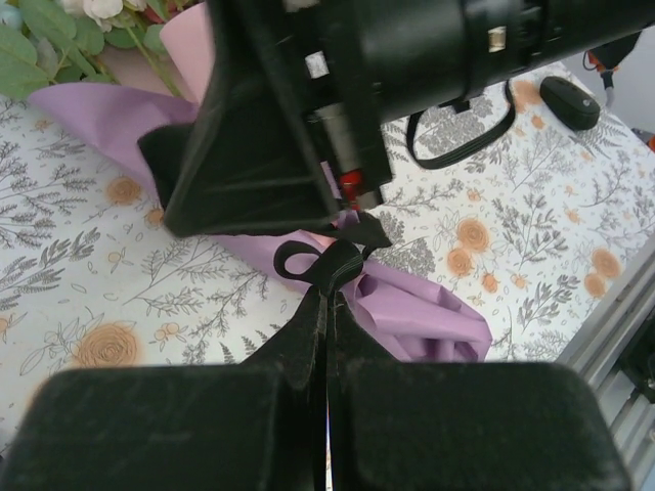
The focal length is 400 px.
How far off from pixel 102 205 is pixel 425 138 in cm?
35.3

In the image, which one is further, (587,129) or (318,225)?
(587,129)

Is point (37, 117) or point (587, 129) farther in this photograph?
point (587, 129)

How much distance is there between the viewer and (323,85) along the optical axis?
0.410 ft

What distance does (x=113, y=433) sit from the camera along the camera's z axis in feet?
0.100

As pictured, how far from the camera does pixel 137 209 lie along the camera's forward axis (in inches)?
13.80

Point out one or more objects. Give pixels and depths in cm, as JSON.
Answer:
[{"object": "purple paper", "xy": [430, 308], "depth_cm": 31.8}, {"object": "ribbon", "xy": [333, 277], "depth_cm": 13.8}]

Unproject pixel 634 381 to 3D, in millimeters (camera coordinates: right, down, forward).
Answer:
(325, 141, 415)

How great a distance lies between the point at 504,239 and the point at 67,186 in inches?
17.28

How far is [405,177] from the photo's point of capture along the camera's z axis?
446 mm

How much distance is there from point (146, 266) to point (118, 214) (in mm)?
55

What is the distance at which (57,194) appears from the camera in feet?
1.106

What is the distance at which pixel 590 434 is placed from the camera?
30mm

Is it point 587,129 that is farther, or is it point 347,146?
point 587,129

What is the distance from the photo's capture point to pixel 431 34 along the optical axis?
0.119 m

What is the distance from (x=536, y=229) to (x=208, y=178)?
43.1 cm

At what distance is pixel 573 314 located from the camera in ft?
1.416

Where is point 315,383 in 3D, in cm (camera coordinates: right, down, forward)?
(-0.1, 2.3, 6.6)
